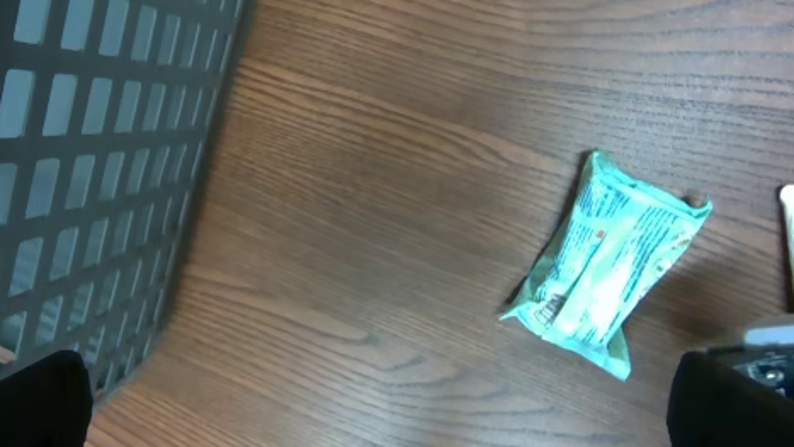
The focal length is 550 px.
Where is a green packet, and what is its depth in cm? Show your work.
Position in the image: (629, 228)
Opposite edges: (564, 348), (649, 185)
Size in the image = √((649 - 564)² + (348 - 185)²) = 184 px
Physical size ≈ 11.6 cm
Depth = focal length × physical size / size in the image = 550 × 11.6 / 184 = 34.7 cm
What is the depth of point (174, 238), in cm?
40.0
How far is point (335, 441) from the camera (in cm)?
41.9
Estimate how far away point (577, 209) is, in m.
0.35
